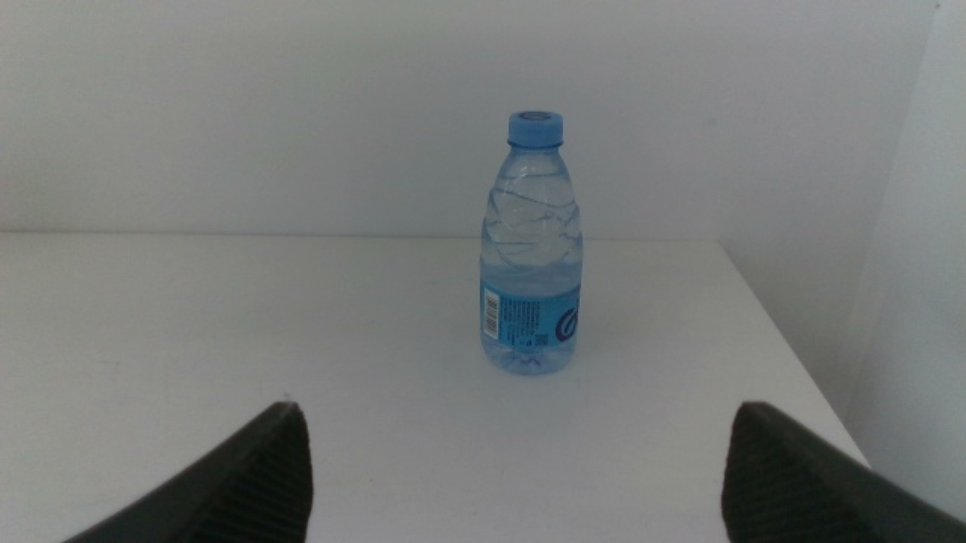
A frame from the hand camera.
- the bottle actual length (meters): 0.165
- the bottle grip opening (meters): 0.062
